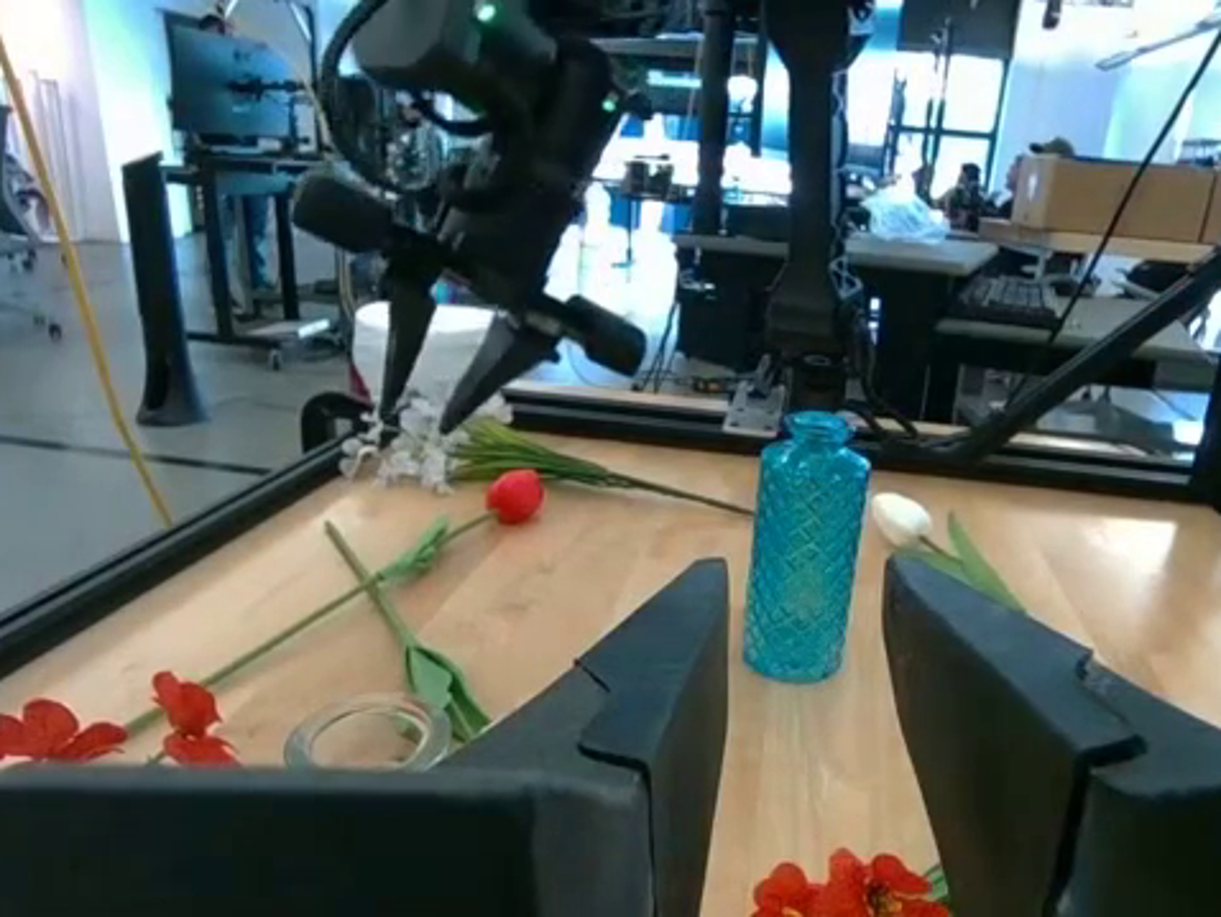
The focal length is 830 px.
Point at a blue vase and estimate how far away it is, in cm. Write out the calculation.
Pixel: (816, 473)
Endpoints: (792, 681), (822, 412)
Size in pixels = √((822 − 792)² + (681 − 412)²) = 271 px
Actual size ≈ 13.7 cm
Distance from the camera = focal length × actual size ÷ size in pixels = 830 × 13.7 ÷ 271 = 42.0 cm
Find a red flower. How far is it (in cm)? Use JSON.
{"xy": [44, 736], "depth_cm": 24.1}
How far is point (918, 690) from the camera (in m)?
0.095
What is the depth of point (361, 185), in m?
0.382
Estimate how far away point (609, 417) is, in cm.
78.8
